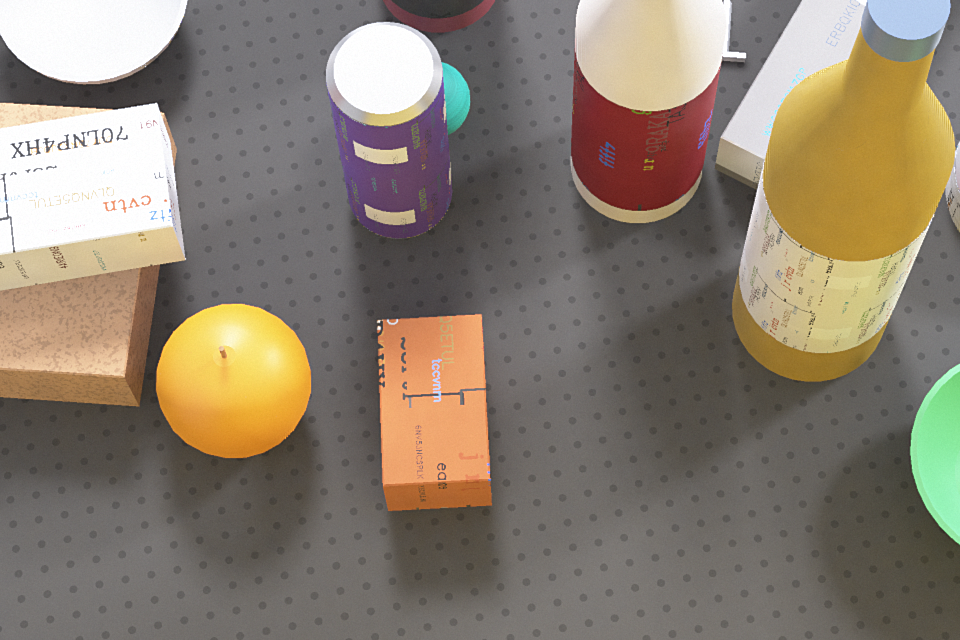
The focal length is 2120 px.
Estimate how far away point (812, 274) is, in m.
0.922
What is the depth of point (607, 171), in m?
1.027
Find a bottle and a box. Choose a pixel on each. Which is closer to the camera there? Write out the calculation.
Bottle: at (845, 198), depth: about 85.8 cm
Box: at (433, 413), depth: about 99.4 cm
Depths: 85.8 < 99.4
Closer to the camera: bottle
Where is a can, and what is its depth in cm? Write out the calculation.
Pixel: (391, 128)
Opposite edges: (337, 140), (446, 120)
Size in pixels = sqrt((446 - 337)^2 + (140 - 120)^2) = 111 px
True size: about 5.2 cm
Depth = focal length * true size / size in pixels = 2120 * 5.2 / 111 = 99.3 cm
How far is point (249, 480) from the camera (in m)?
1.027
